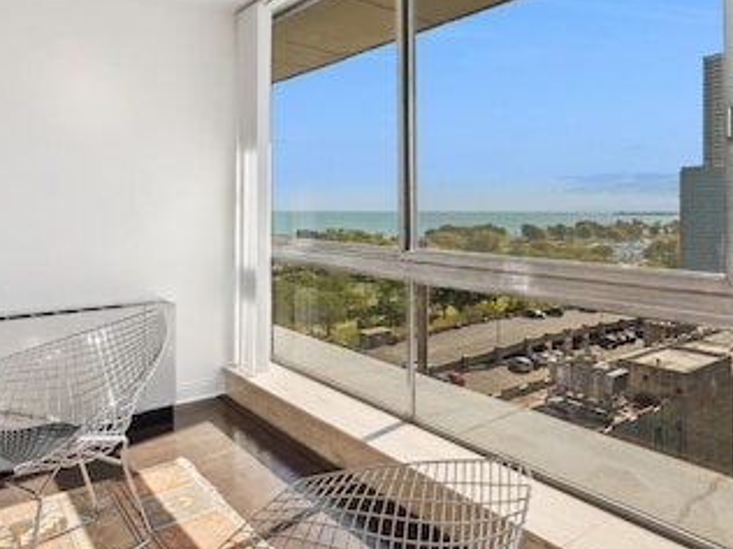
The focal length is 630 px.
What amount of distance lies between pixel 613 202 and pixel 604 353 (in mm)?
567

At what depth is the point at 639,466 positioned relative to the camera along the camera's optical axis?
7.31ft

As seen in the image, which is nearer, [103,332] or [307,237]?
[103,332]

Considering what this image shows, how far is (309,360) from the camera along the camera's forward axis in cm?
425

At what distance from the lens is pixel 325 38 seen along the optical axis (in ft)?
13.0

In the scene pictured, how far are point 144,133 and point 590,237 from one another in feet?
10.2

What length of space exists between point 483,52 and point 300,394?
2.25 meters

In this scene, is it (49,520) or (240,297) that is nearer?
(49,520)

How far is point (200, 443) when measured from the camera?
3870mm

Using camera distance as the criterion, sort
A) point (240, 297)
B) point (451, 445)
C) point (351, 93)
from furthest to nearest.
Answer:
point (240, 297) → point (351, 93) → point (451, 445)

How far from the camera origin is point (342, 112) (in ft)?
12.4

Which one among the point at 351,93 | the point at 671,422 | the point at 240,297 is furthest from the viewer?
the point at 240,297

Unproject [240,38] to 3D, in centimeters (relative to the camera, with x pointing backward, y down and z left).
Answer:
(-446, -168, 87)

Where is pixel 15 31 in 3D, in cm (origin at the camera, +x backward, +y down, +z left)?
(-382, -142, 199)

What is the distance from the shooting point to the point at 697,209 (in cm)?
191

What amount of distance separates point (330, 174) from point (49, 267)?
1742mm

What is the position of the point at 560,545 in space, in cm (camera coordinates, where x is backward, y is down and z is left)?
(-216, 90, -66)

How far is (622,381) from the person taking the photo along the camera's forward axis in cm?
225

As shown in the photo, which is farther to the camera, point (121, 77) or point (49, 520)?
point (121, 77)

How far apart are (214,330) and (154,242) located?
0.74 m

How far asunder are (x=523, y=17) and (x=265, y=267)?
2.55 m

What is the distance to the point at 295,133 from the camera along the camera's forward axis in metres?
4.19

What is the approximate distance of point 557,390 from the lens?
252 cm
